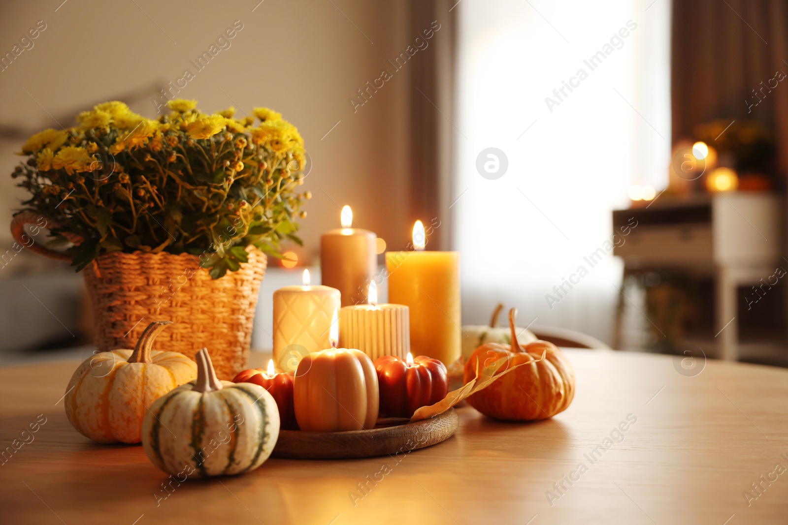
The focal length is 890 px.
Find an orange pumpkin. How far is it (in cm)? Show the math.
Position in the image: (124, 387)
Edges: (73, 425), (177, 353)
Apparent span = √((177 - 73)² + (425 - 353)²) = 126 px
True span ≈ 9.7 cm
Distance = focal length × true span / apparent span = 890 × 9.7 / 126 = 68.5 cm
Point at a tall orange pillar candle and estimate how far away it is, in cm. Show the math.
Position in the image: (429, 296)
Edges: (416, 222), (446, 365)
Apparent span = √((446 - 416)² + (365 - 222)²) = 146 px
True span ≈ 13.8 cm
Distance = focal length × true span / apparent span = 890 × 13.8 / 146 = 84.1 cm
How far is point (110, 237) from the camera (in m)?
0.777
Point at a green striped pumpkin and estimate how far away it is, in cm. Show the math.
Position in the image: (211, 426)
Edges: (142, 436), (278, 416)
Apparent span = √((278 - 142)² + (436 - 416)²) = 137 px
True span ≈ 9.2 cm
Distance = focal length × true span / apparent span = 890 × 9.2 / 137 = 59.8 cm
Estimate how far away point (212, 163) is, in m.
0.769
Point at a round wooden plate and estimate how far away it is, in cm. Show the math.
Position in the image: (365, 440)
Edges: (274, 451), (456, 429)
Apparent span = √((456 - 274)² + (451 - 429)²) = 183 px
True span ≈ 13.5 cm
Distance = focal length × true span / apparent span = 890 × 13.5 / 183 = 65.7 cm
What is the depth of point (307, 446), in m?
0.650
